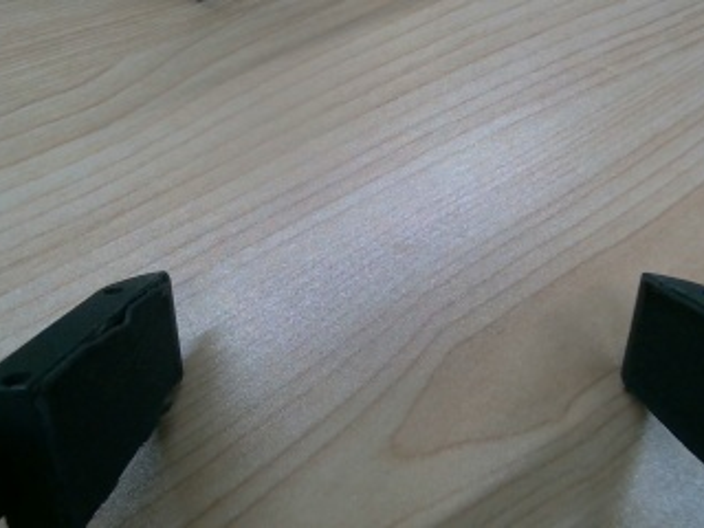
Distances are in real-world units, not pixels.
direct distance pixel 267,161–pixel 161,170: 0.03 meters
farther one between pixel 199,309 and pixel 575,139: pixel 575,139
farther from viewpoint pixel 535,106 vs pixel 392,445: pixel 535,106
